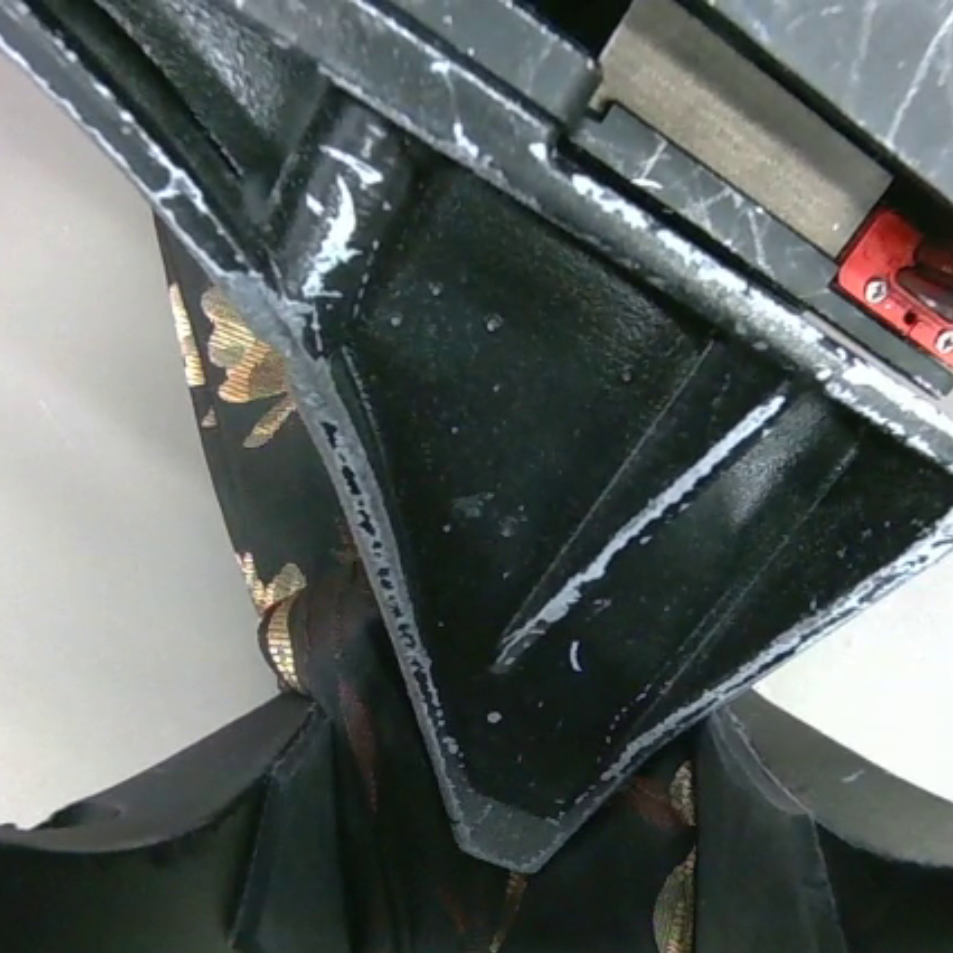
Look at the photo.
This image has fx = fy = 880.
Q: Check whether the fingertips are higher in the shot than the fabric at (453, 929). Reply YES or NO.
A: YES.
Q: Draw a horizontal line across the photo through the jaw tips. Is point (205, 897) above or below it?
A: Below.
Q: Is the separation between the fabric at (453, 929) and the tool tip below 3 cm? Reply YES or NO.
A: NO.
